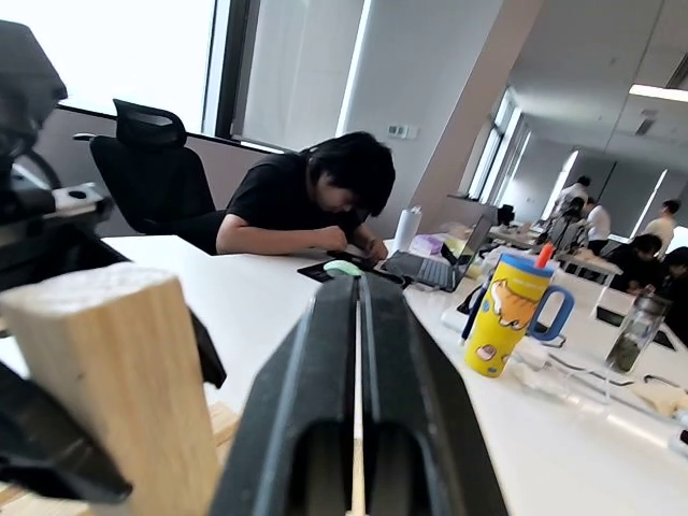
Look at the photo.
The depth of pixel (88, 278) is five inches.
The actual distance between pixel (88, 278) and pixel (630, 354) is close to thirty-one inches.
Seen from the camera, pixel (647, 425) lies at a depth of eighteen inches.
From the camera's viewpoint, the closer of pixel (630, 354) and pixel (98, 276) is pixel (98, 276).
